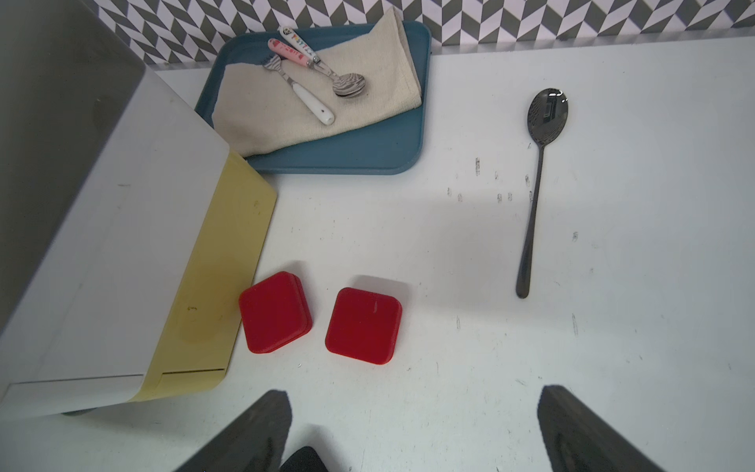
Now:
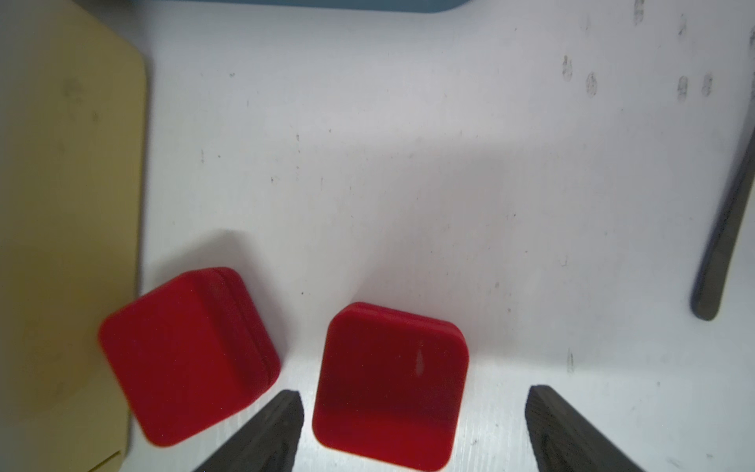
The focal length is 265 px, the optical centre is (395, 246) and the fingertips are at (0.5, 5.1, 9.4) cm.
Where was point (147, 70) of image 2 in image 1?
[277, 197]
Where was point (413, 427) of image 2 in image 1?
[371, 339]
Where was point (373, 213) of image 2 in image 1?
[363, 251]
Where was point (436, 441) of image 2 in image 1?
[383, 346]
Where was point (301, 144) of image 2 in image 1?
[335, 224]
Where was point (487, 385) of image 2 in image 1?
[415, 336]
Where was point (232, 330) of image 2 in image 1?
[295, 298]
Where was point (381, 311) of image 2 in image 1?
[360, 289]
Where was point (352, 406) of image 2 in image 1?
[343, 328]
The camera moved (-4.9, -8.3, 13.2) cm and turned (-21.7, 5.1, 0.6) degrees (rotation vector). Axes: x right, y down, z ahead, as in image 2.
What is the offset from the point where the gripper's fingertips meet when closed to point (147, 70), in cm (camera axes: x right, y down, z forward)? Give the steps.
Match in image 1: (277, 197)
Lens distortion: small
With the camera's turn undone = (277, 197) rotated by (21.7, -5.1, -0.6) degrees = (223, 75)
Disparity in x = 223 − 147 = 76 px
Pixels from centre = 223 − 395 = -172 px
Depth = (focal length × move right − pixels from centre × move ahead) / disparity = (265 × (-4.9) − (-172) × 13.2) / 76 = (-1298.5 − (-2270.4)) / 76 = 971.9 / 76 = 12.8 cm
Right of the camera ≈ -12.1 cm
Down from the camera ≈ -7.9 cm
Offset = (right, down, depth) − fingertips = (-12.1, -7.9, 12.8) − (0.5, 5.1, 9.4) = (-12.6, -13.0, 3.4) cm
Would the fingertips close on that exact spot? no
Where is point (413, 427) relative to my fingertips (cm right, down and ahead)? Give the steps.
Match in image 1: (371, 339)
Lens distortion: small
With the camera's turn undone = (371, 339) rotated by (21.7, -5.1, -0.6) degrees = (349, 236)
Disparity in y = 236 − 427 = -191 px
Pixels from centre = 236 − 246 = -10 px
Depth = (focal length × move down − pixels from centre × move ahead) / disparity = (265 × (-8.3) − (-10) × 13.2) / (-191) = (-2199.5 − (-132)) / (-191) = -2067.5 / (-191) = 10.8 cm
Right of the camera ≈ 0.7 cm
Down from the camera ≈ 6.9 cm
Offset = (right, down, depth) − fingertips = (0.7, 6.9, 10.8) − (0.5, 5.1, 9.4) = (0.2, 1.8, 1.4) cm
Would the fingertips close on that exact spot? no
